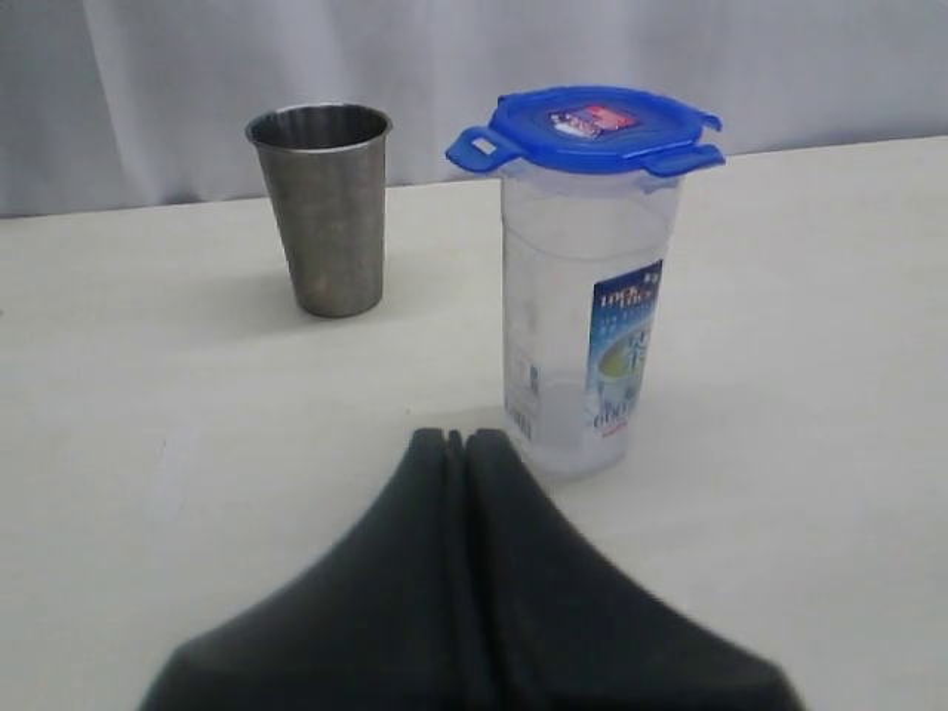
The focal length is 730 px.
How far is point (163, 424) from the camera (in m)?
0.410
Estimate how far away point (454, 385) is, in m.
0.437
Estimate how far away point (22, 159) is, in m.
0.608
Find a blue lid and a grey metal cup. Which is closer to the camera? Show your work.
Blue lid: pixel (571, 129), depth: about 28.4 cm
Grey metal cup: pixel (320, 154), depth: about 42.0 cm
Comparison: 28.4 < 42.0
Answer: blue lid
